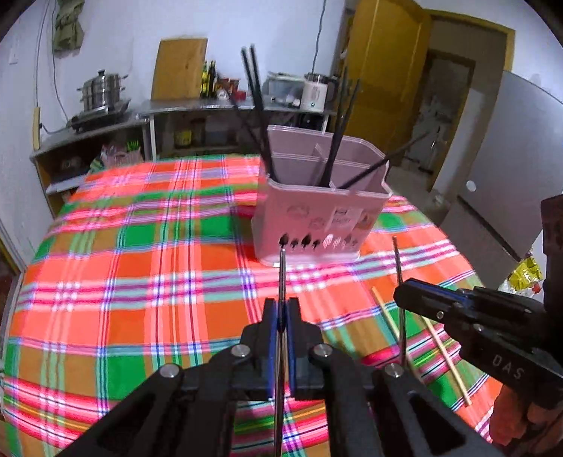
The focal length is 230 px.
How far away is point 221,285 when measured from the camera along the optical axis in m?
0.238

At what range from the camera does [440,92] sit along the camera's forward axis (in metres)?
2.484

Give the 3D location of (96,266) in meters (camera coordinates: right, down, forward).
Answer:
(-0.230, 0.042, 0.217)

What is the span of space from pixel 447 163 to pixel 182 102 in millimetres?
2929

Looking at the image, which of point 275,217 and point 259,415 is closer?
point 259,415

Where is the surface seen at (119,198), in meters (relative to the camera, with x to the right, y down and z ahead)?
(-0.287, -0.059, 0.335)

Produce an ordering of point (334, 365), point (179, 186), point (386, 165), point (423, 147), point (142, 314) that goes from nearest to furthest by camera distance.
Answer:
1. point (334, 365)
2. point (142, 314)
3. point (386, 165)
4. point (179, 186)
5. point (423, 147)

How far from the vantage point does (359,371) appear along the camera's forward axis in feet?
0.215

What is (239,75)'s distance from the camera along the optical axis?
1.303m

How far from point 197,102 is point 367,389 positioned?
138.6 centimetres

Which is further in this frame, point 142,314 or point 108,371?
point 142,314

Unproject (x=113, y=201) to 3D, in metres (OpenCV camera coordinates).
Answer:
(-0.293, -0.053, 0.325)

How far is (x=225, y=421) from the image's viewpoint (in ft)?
0.149

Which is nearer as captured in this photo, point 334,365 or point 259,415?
point 334,365

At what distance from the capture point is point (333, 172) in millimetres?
260

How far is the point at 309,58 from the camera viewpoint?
1.382 meters

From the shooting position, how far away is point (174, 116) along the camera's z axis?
47.60 inches

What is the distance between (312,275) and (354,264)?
2.62 inches

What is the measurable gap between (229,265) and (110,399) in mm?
201

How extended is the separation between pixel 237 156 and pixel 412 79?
182.9 cm

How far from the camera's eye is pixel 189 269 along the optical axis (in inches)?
9.66

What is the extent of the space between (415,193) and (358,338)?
9.204ft

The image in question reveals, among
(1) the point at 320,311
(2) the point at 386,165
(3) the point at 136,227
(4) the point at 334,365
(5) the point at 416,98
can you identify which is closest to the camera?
(4) the point at 334,365
